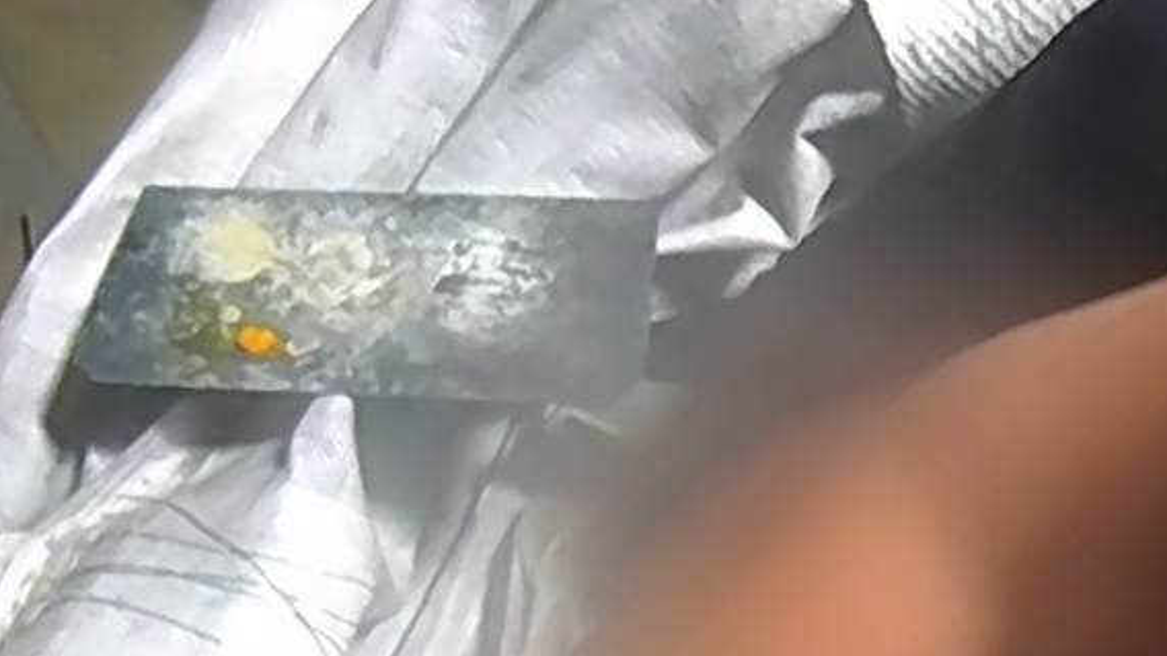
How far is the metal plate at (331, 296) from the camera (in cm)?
58.6
